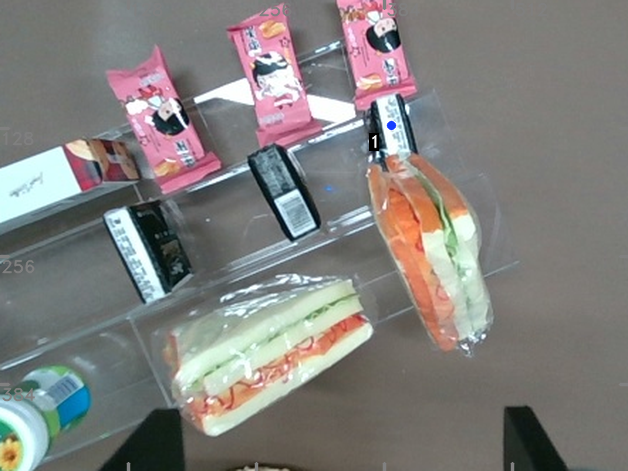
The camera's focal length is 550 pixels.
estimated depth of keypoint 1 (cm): 41.4
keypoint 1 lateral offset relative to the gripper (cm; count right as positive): 1.5
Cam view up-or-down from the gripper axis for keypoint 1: up
